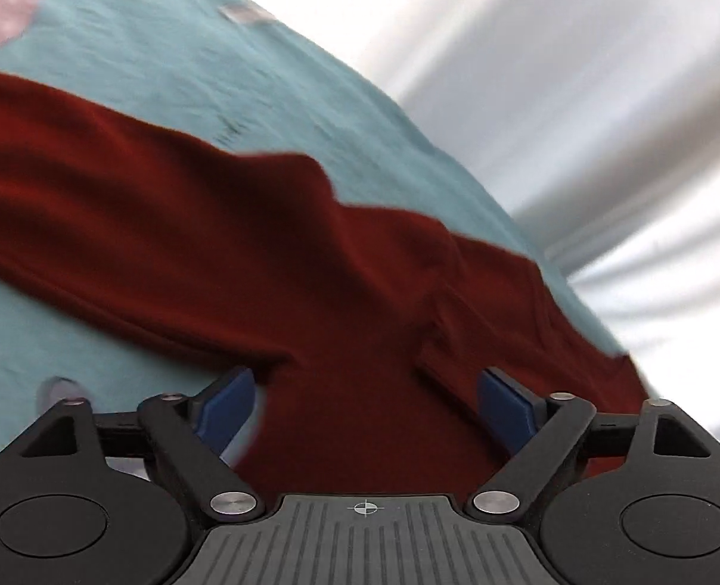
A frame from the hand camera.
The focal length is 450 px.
pixel (x=473, y=316) depth estimate	0.298 metres
sensor-to-teal bedsheet located at (x=136, y=69) distance	0.259 metres
how much farther the dark red cardigan located at (x=195, y=230) is than pixel (x=188, y=582)	0.182 metres
pixel (x=279, y=100) vs pixel (x=469, y=208) closest	pixel (x=279, y=100)
3D distance between the dark red cardigan located at (x=195, y=230) and the teal bedsheet located at (x=136, y=69)	0.144 metres
